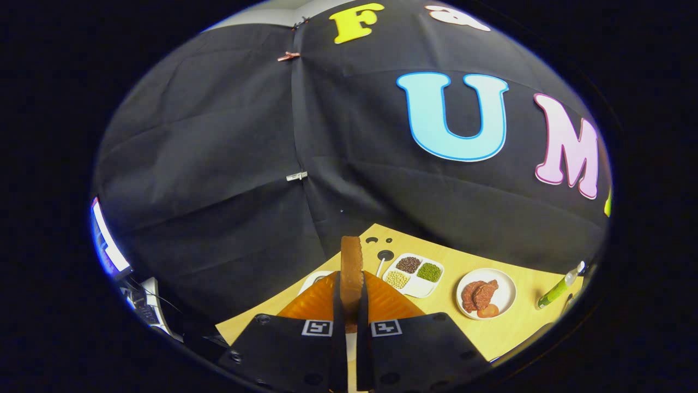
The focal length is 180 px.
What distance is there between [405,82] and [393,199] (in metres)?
0.48

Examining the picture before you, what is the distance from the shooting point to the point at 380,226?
0.69 metres

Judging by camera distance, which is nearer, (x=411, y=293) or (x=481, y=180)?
(x=411, y=293)

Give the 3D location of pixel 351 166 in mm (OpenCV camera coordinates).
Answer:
(-8, -174, 709)

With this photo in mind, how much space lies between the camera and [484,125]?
336 mm

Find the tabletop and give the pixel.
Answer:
(507,333)

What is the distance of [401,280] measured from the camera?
1.401 feet

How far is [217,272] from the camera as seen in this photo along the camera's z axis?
0.52 m

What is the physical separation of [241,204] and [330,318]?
64.6 cm

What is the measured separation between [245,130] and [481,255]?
100.2cm

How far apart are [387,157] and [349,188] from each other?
0.24 meters

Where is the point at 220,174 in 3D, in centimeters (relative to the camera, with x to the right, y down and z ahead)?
(-46.1, -11.4, 48.2)

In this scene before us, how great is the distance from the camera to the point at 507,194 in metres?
0.38

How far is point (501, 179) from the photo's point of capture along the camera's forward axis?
1.225 feet

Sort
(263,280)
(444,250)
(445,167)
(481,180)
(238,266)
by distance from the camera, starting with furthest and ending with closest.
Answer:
1. (263,280)
2. (238,266)
3. (444,250)
4. (445,167)
5. (481,180)

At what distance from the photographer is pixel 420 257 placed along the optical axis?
494 mm

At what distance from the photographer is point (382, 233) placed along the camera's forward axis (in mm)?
651

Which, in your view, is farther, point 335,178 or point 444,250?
point 335,178
